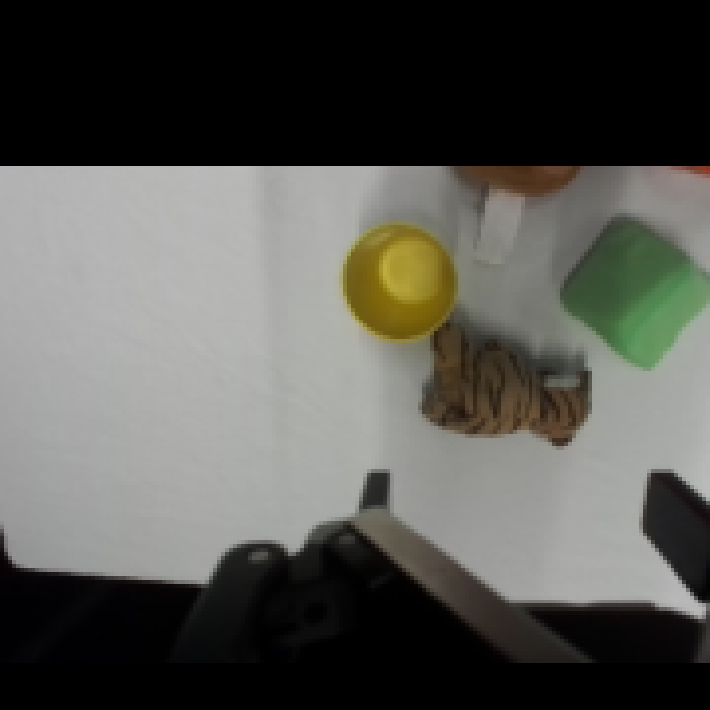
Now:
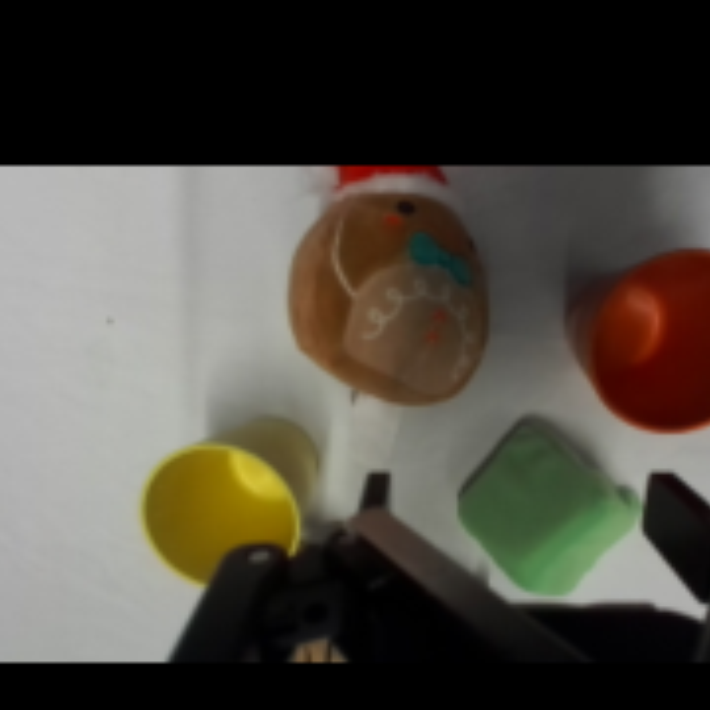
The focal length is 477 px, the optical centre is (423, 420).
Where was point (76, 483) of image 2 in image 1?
[258, 300]
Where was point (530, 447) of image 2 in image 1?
[624, 235]
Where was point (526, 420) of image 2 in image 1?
[618, 217]
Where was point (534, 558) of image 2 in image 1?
[629, 318]
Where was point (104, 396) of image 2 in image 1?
[279, 223]
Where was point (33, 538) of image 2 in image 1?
[225, 349]
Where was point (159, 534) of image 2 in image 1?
[349, 301]
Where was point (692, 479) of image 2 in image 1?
out of view
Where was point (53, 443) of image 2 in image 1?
[240, 267]
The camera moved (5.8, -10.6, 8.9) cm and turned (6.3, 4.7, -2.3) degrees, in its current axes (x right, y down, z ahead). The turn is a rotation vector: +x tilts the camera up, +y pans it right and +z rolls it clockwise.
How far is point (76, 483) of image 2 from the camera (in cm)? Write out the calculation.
Same point in image 1: (258, 300)
Lens distortion: small
Corrected for the turn = (258, 300) rotated by (-6.3, -4.7, 2.3) degrees = (221, 344)
Shift in x = 221 - 76 = 145 px
Pixels from centre = 221 - 423 = -202 px
Depth = (focal length * move right - pixels from centre * move ahead) / shift = (477 * 5.8 - (-202) * 8.9) / 145 = (2766.6 - (-1797.8)) / 145 = 4564.4 / 145 = 31.5 cm
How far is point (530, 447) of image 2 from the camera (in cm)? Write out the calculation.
Same point in image 1: (624, 235)
Lens distortion: small
Corrected for the turn = (624, 235) rotated by (-6.3, -4.7, 2.3) degrees = (579, 304)
Shift in y = 304 - 447 = -143 px
Pixels from centre = 304 - 420 = -116 px
Depth = (focal length * move down - pixels from centre * move ahead) / shift = (477 * (-10.6) - (-116) * 8.9) / (-143) = (-5056.2 - (-1032.4)) / (-143) = -4023.8 / (-143) = 28.1 cm
